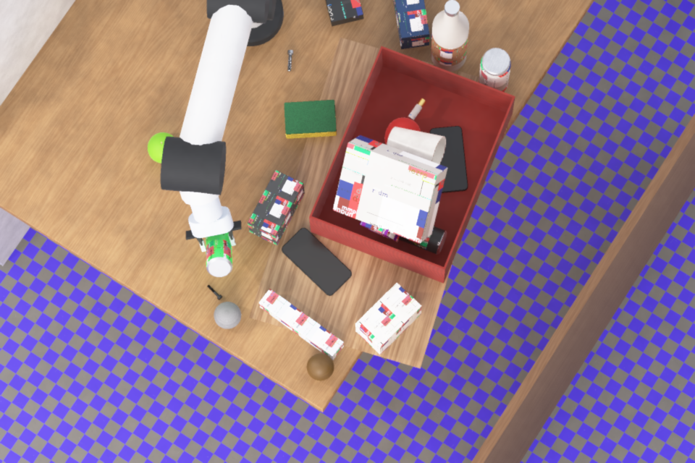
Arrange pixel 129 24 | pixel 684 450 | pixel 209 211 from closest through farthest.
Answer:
pixel 209 211 → pixel 129 24 → pixel 684 450

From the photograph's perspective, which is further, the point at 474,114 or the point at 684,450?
the point at 684,450

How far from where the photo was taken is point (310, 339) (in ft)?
16.949

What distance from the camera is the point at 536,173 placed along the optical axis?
6098 millimetres

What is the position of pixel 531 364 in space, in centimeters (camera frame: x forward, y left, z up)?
(597.7, -43.9, -31.7)

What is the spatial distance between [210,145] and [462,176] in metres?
0.598

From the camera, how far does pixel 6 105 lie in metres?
5.354

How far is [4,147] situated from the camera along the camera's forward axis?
5.330m

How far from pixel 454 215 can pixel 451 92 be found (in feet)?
0.891

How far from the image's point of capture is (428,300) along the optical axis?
5.229 metres

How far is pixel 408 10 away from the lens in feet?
17.441

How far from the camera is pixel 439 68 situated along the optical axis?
5.232m

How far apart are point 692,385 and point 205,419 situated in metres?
1.159

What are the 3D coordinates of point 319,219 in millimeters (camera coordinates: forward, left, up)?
(5153, 57, 25)

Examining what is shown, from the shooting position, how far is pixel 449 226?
526.6 centimetres

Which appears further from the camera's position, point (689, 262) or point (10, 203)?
point (689, 262)

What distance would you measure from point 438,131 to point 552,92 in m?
0.903
